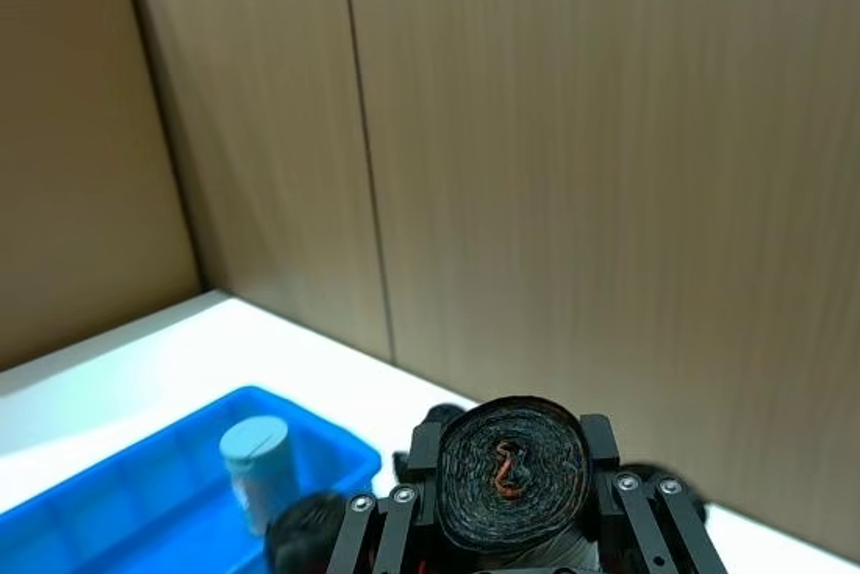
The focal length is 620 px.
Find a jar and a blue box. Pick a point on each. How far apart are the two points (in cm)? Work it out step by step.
Jar: pixel (254, 466), depth: about 44.1 cm
Blue box: pixel (94, 562), depth: about 45.0 cm
Gap in the image plane: about 14.3 cm
Depth gap = 45.0 - 44.1 = 0.9 cm
Distance = sqrt(gap in the image plane^2 + depth gap^2) = sqrt(14.3^2 + 0.9^2) = 14.3 cm
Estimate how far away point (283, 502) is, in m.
0.465
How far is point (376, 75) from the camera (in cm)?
56.9
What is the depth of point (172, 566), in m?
0.449
